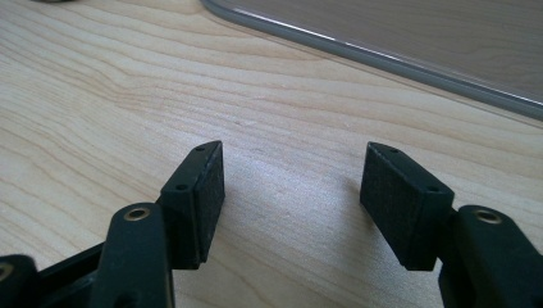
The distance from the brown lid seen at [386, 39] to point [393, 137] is 6 centimetres.
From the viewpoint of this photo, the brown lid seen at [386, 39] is 15 centimetres away.
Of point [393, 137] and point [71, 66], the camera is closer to point [393, 137].
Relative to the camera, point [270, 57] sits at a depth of 15 centimetres.
